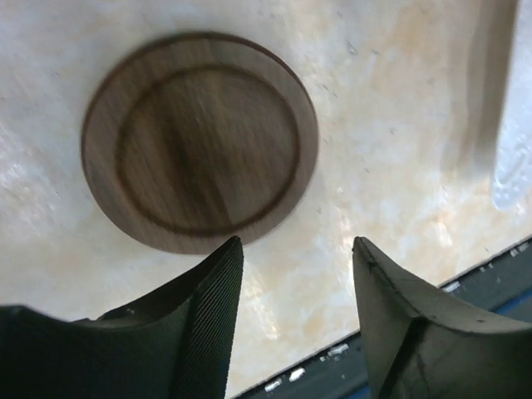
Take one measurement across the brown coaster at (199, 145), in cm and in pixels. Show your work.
Real size: about 8.9 cm
Edge pixels: (85, 172), (313, 113)
Size in pixels = sqrt((313 - 85)^2 + (172 - 113)^2) = 236 px
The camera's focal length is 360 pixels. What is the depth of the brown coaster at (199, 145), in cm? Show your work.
Distance = focal length * real size / size in pixels = 360 * 8.9 / 236 = 13.6 cm
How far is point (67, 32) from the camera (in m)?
0.109
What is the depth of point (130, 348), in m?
0.047
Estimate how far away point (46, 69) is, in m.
0.111
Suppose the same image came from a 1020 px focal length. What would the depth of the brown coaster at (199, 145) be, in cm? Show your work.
Distance = focal length * real size / size in pixels = 1020 * 8.9 / 236 = 38.5 cm
